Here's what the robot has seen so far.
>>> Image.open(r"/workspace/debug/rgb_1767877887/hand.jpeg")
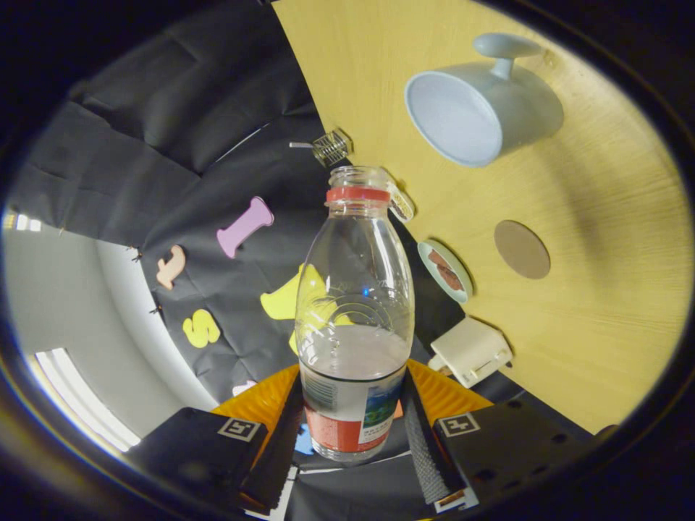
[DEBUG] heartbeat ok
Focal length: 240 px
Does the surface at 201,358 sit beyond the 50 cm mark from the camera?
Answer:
Yep.
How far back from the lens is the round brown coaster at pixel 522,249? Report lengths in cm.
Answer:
About 31.3 cm.
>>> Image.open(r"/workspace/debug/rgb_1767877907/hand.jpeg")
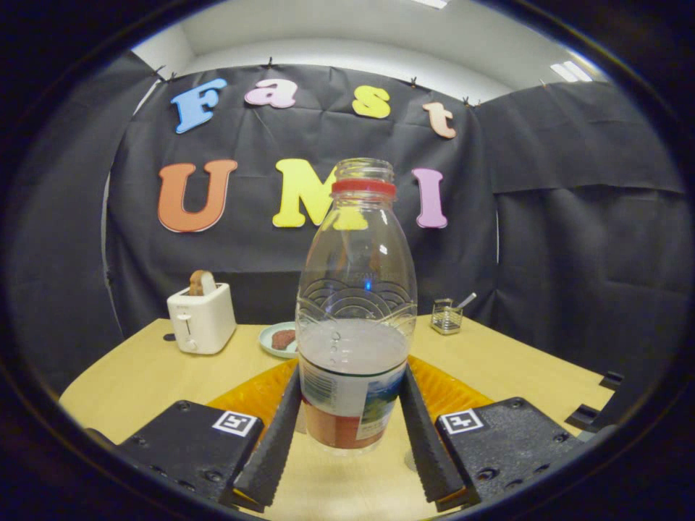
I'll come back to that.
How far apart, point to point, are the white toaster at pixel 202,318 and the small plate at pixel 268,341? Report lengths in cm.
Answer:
About 20.3 cm.
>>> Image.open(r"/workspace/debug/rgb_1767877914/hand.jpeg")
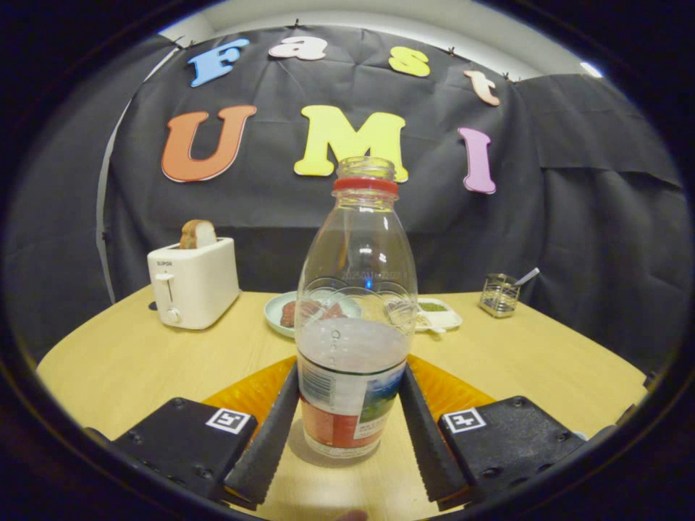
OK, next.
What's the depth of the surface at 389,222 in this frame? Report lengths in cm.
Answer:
About 10.8 cm.
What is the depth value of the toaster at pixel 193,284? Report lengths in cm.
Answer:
About 34.5 cm.
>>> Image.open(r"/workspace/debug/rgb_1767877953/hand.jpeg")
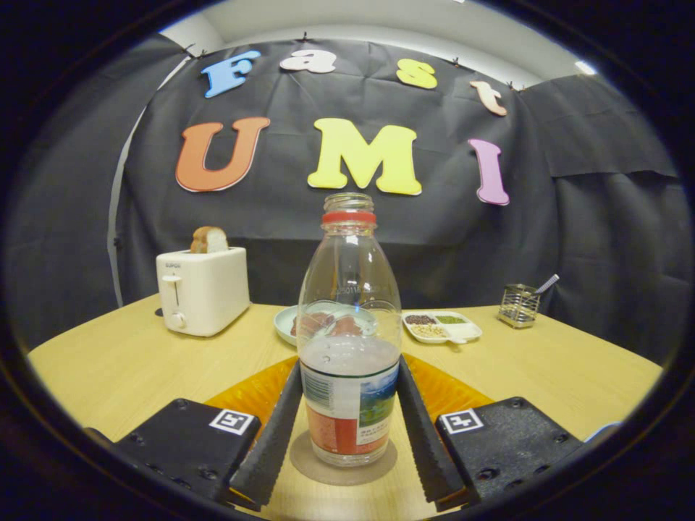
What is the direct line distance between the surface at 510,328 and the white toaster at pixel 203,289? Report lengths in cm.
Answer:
About 66.1 cm.
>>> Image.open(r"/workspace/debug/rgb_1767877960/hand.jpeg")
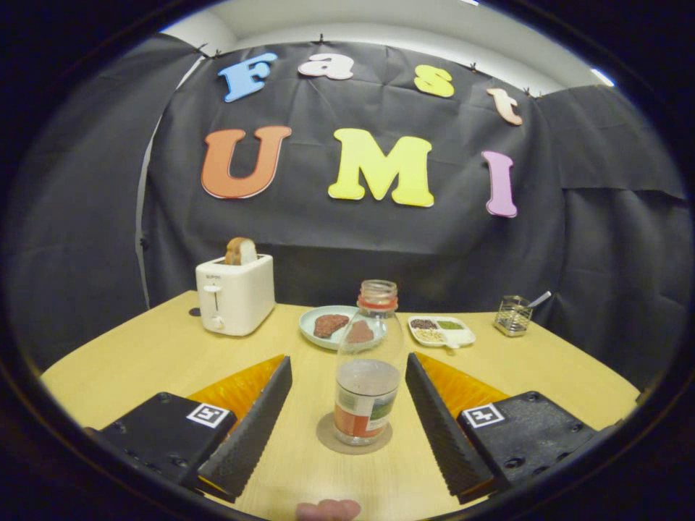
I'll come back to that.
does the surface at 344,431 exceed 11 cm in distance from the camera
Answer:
Yep.
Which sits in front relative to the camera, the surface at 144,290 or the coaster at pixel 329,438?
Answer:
The coaster at pixel 329,438.
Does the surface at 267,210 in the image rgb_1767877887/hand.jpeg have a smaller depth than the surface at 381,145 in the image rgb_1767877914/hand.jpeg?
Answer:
Nope.
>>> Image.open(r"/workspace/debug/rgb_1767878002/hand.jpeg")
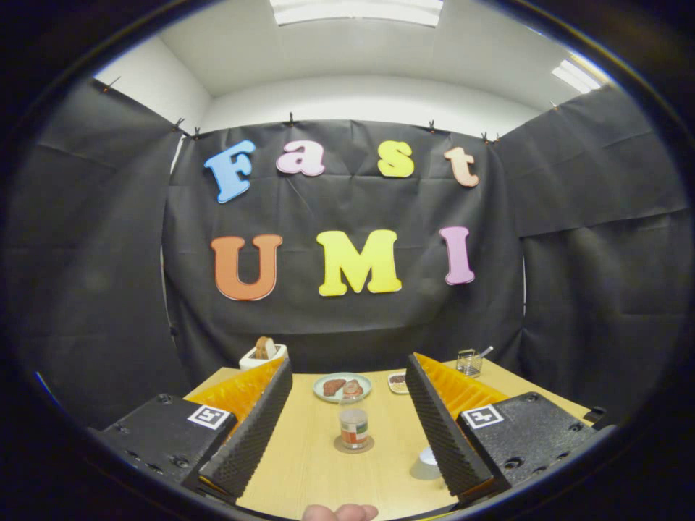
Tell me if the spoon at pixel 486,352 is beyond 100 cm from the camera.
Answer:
Nope.
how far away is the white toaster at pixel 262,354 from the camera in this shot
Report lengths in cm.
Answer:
About 68.1 cm.
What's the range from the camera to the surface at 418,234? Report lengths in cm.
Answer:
About 106.4 cm.
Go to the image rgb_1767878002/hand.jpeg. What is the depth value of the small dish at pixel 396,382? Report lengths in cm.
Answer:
About 73.5 cm.
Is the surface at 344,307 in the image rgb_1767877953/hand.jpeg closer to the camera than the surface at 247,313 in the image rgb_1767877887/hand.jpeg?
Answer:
Yep.
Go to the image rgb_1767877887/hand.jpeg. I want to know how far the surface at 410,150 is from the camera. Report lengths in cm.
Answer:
About 42.9 cm.
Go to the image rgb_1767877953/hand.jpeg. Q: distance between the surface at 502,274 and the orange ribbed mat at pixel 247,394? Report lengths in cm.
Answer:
About 92.8 cm.
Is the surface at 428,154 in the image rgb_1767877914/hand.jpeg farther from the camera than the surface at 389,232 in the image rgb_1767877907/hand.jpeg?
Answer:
Yep.
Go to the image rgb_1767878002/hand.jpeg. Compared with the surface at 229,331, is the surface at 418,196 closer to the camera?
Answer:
Nope.
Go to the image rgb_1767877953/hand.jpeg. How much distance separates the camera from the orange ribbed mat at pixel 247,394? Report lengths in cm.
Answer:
About 8.9 cm.
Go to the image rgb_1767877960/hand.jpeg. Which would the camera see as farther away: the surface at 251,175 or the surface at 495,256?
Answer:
The surface at 495,256.
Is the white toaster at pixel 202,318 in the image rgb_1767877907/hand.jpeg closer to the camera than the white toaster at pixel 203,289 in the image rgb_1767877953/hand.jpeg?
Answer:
Nope.
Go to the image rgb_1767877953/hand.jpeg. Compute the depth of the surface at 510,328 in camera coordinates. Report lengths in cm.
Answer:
About 45.4 cm.
